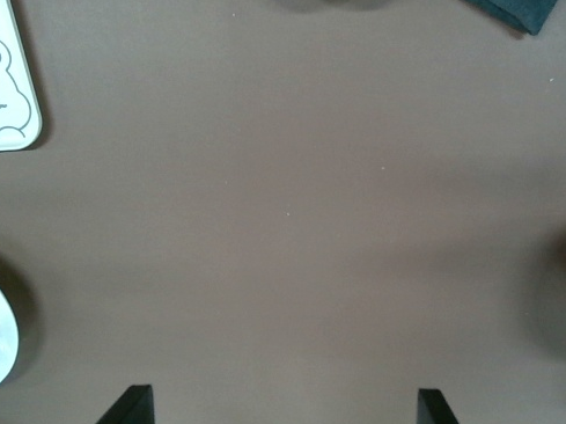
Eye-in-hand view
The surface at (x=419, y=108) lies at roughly 0.464 m from the camera.
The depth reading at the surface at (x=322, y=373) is 0.562 m.
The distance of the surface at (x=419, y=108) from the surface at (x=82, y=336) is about 0.485 m.
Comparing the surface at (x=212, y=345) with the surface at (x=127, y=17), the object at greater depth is the surface at (x=212, y=345).
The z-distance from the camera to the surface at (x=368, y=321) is 0.536 m.
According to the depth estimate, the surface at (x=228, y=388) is 0.578 m from the camera.
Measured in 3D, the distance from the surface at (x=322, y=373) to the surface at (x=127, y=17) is 0.457 m.
